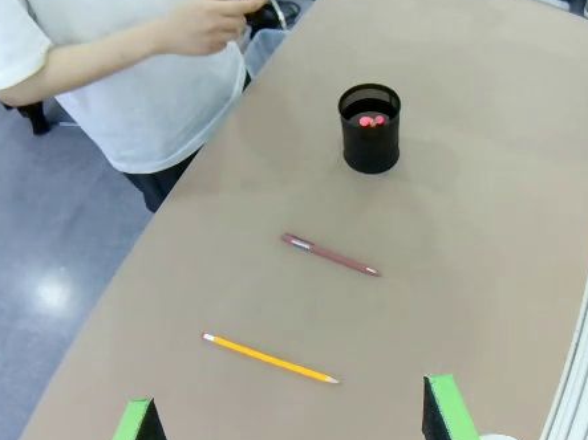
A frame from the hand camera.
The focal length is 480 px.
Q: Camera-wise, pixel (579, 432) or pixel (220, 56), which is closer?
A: Pixel (579, 432)
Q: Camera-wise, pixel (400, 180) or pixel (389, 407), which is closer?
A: Pixel (389, 407)
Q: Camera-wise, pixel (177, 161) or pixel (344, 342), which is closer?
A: Pixel (344, 342)
